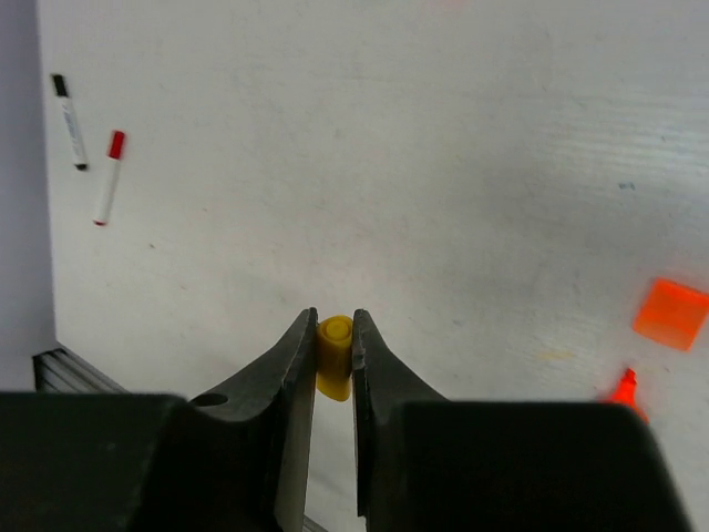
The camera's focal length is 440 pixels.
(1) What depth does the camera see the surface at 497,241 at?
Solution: approximately 27.5 centimeters
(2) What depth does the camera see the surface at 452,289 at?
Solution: approximately 29.7 centimeters
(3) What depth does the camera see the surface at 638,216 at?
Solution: approximately 23.2 centimeters
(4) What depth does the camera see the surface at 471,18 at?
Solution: approximately 26.3 centimeters
